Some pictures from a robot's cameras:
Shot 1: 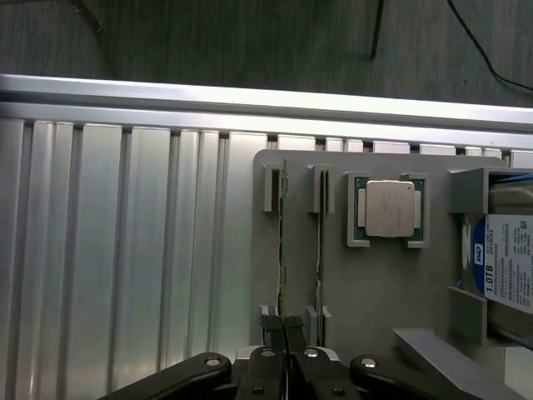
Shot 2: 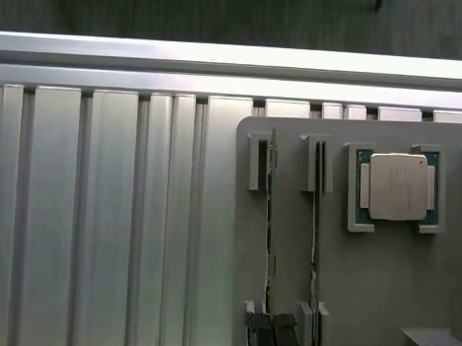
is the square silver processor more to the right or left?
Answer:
right
